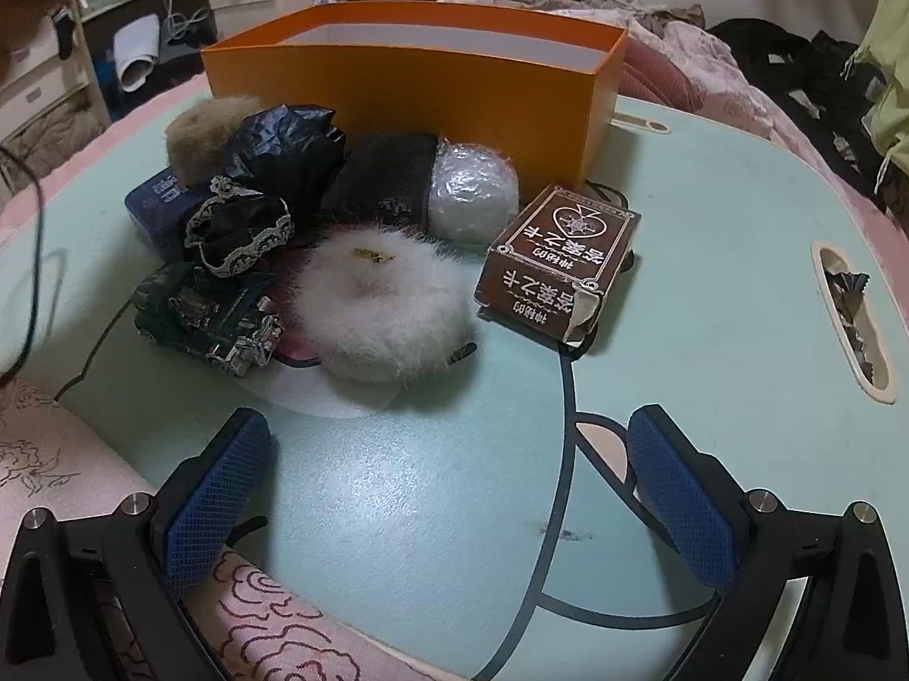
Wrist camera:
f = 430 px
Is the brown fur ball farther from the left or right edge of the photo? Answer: Right.
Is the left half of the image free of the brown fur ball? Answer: No.
